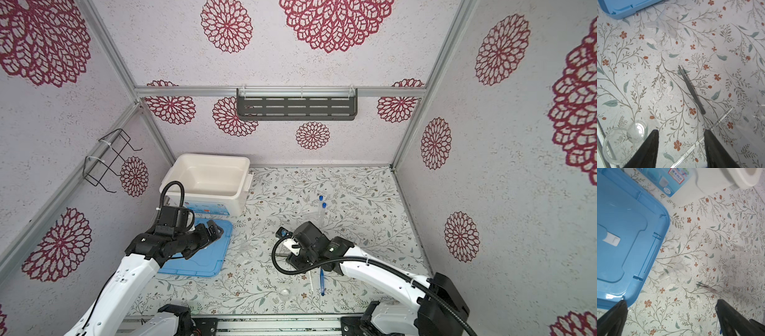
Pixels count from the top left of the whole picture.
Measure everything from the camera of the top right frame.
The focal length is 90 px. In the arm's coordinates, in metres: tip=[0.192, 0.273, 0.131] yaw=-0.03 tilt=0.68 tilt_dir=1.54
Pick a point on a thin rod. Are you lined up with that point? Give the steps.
Thin rod: pixel (724, 116)
Going straight down, the gripper lands at: (680, 117)
Offset right in the picture ≈ 0.096 m
Offset up in the picture ≈ 0.003 m
Picture right, in the arm's axes = (cos(yaw), sin(yaw)) = (cos(-0.03), sin(-0.03)) = (1.000, -0.030)
Picture up, in the arm's axes = (-sin(yaw), cos(yaw)) = (0.030, 1.000)
Move = offset right * picture right + offset up * picture up = 0.096 * (1.000, -0.030) + 0.003 * (0.030, 1.000) = (0.096, 0.000) m
New position = tip + move = (0.192, 0.273) + (0.096, 0.000) = (0.288, 0.273) m
Length of the move = sqrt(0.096^2 + 0.000^2) = 0.096 m
Lined up (within 0.02 m)? 0.096 >= 0.02, so no
